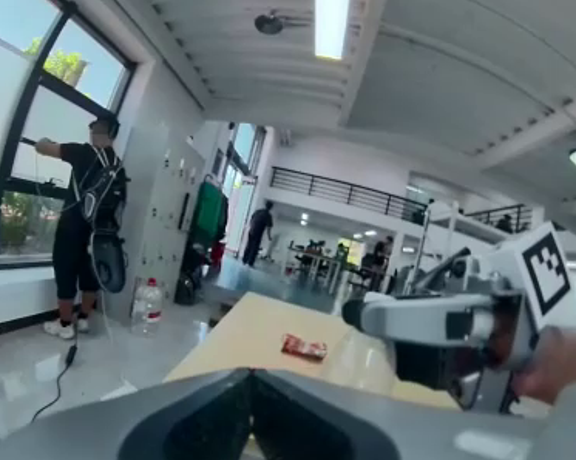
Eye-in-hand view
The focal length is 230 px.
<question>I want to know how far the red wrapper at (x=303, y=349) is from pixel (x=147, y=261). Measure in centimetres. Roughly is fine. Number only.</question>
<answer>172</answer>
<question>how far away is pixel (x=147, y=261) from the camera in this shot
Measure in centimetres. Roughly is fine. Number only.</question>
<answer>177</answer>
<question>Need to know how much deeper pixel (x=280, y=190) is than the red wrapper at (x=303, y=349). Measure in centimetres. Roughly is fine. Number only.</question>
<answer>435</answer>
